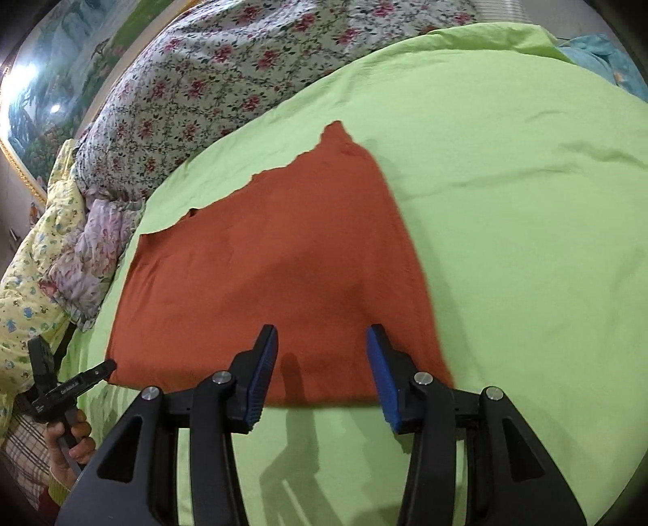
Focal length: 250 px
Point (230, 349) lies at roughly 6.5 inches from the camera.
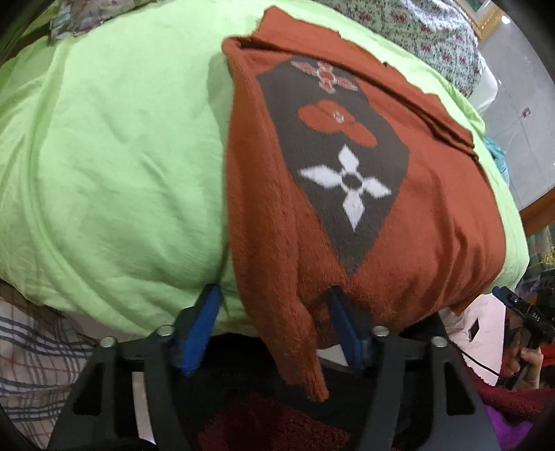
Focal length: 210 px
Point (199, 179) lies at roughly 4.3 inches from the camera.
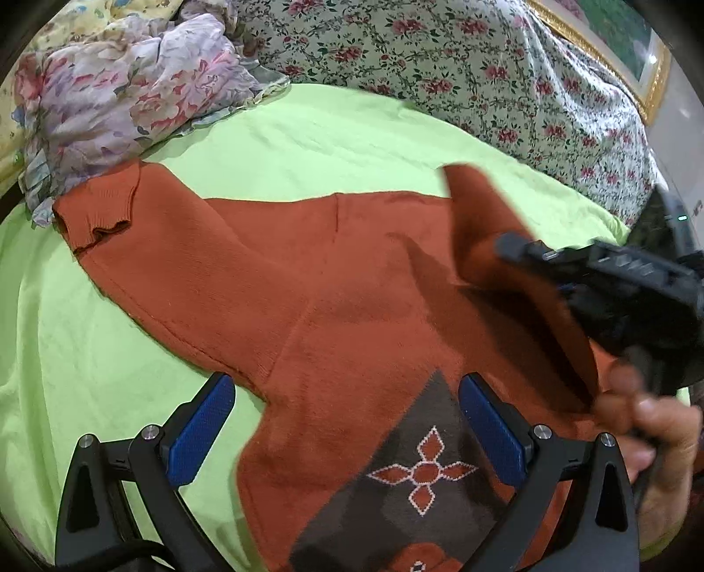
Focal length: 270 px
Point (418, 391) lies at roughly 6.4 inches from the camera.
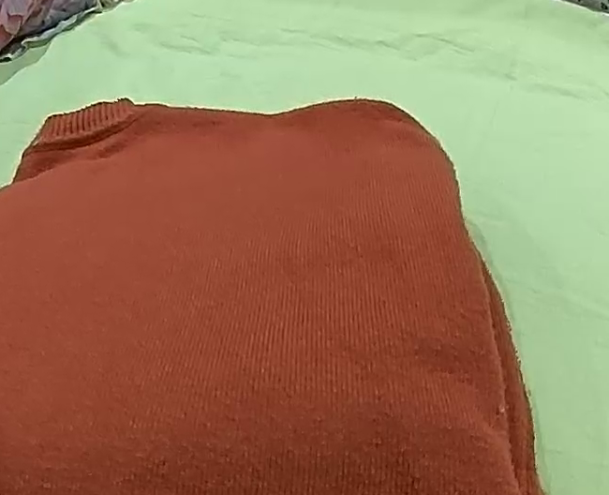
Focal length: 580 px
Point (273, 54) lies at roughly 17.2 inches from the camera.
